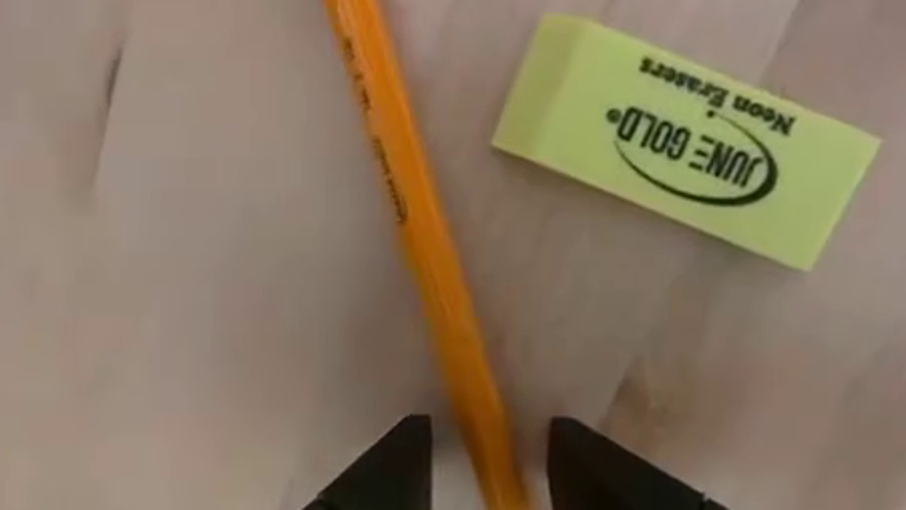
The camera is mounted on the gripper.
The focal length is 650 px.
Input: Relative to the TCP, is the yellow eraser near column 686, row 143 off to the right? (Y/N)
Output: Y
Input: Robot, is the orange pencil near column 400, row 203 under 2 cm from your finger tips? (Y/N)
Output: N
